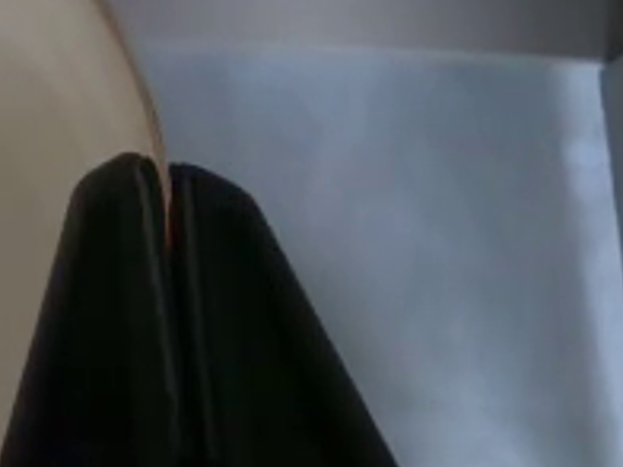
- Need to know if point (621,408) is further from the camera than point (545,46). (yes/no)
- Yes
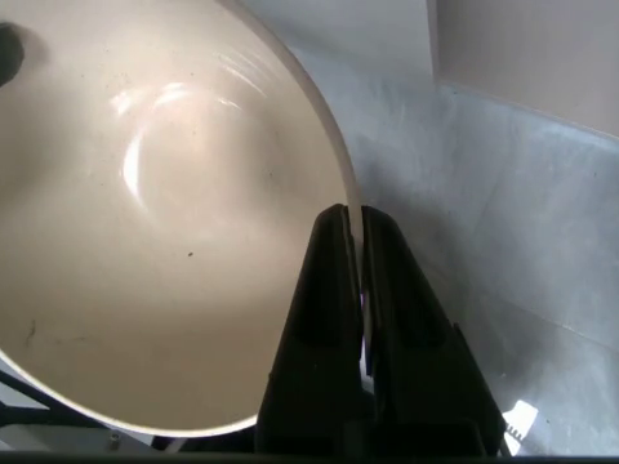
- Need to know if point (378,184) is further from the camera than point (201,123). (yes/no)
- Yes
